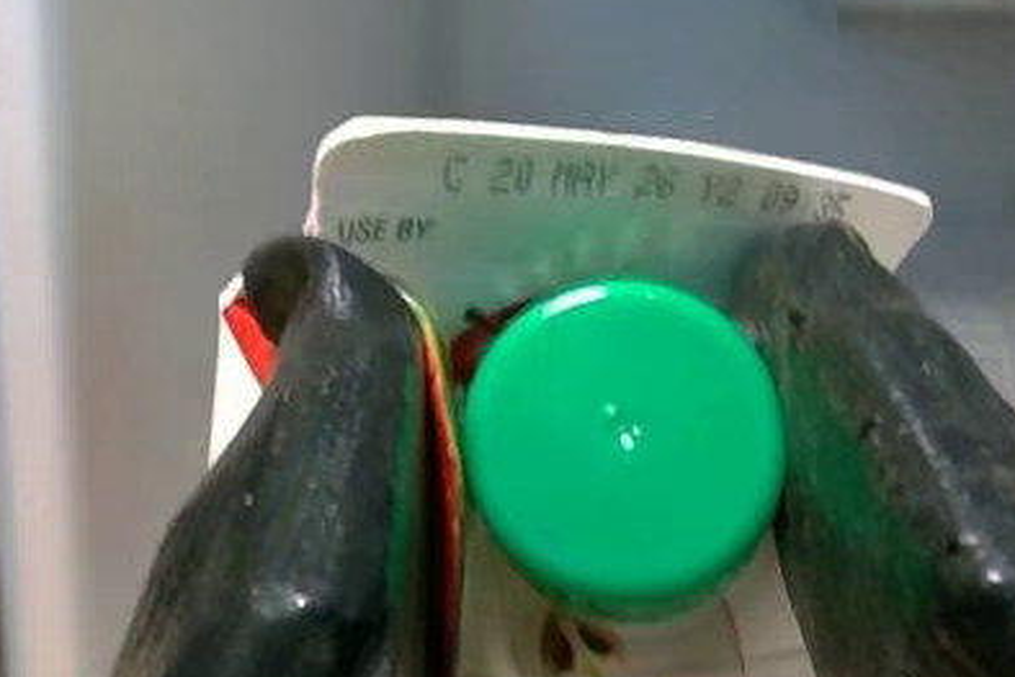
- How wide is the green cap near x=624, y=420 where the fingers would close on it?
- 1.0 in
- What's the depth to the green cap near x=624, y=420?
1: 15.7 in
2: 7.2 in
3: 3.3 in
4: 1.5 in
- 3: 3.3 in
